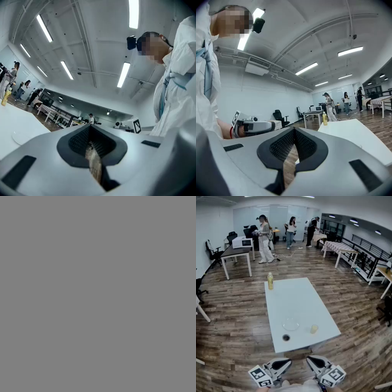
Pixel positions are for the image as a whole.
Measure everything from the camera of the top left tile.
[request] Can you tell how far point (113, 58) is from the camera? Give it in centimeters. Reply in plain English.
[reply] Point (113, 58) sits 209.6 cm from the camera.
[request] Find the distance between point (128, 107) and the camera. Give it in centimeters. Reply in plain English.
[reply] The estimated depth of point (128, 107) from the camera is 333.5 cm.
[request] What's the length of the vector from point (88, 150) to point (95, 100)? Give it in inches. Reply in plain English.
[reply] From point (88, 150) to point (95, 100) it is 107.2 in.
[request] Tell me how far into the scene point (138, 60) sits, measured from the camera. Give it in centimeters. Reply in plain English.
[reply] The range from the camera to point (138, 60) is 183.6 cm.
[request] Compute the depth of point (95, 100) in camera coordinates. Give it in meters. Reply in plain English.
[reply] The distance from the camera to point (95, 100) is 3.685 m.
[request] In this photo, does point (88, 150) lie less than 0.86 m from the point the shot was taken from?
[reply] no
